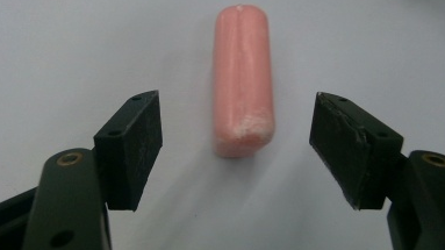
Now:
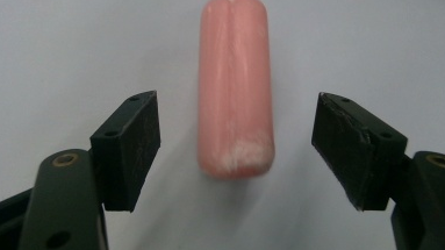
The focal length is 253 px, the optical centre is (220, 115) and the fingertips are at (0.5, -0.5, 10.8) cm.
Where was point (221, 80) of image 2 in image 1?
[233, 70]
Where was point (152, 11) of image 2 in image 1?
[171, 20]
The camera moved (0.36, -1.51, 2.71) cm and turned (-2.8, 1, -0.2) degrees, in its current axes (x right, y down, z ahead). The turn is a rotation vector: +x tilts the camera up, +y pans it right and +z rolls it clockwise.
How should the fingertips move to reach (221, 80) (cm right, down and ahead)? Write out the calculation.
Same point in image 1: (233, 70)
Lens distortion: small
Corrected for the turn = (233, 70) rotated by (2.8, -1, 0.2) degrees = (229, 57)
Disparity in y = 57 - 80 = -23 px
Pixels from centre = 57 - 115 = -58 px
Depth = (focal length * move down - pixels from centre * move ahead) / disparity = (253 * (-1.51) - (-58) * 2.71) / (-23) = (-382.03 - (-157.18)) / (-23) = -224.85 / (-23) = 9.8 cm
Right of the camera = (x - centre x) * depth / focal length = (221 - 220) * 9.8 / 253 = 0.0 cm
Down from the camera = (y - centre y) * depth / focal length = (80 - 115) * 9.8 / 253 = -1.4 cm
From the fingertips = (right, down, depth) - fingertips = (0.0, -1.4, 9.8) - (0.5, -0.5, 10.8) = (-0.5, -0.9, -1.0) cm
Is that point where the fingertips would close? maybe
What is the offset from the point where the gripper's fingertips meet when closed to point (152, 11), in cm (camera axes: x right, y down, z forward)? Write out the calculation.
Same point in image 1: (171, 20)
Lens distortion: small
Corrected for the turn = (171, 20) rotated by (2.8, -1, 0.2) degrees = (166, 5)
Disparity in x = 166 - 152 = 14 px
Pixels from centre = 166 - 220 = -54 px
Depth = (focal length * move right - pixels from centre * move ahead) / disparity = (253 * 0.36 - (-54) * 2.71) / 14 = (91.08 - (-146.34)) / 14 = 237.42 / 14 = 17.0 cm
Right of the camera = (x - centre x) * depth / focal length = (152 - 220) * 17.0 / 253 = -4.6 cm
Down from the camera = (y - centre y) * depth / focal length = (11 - 115) * 17.0 / 253 = -7.0 cm
From the fingertips = (right, down, depth) - fingertips = (-4.6, -7.0, 17.0) - (0.5, -0.5, 10.8) = (-5.1, -6.5, 6.2) cm
Is that point where the fingertips would close? no
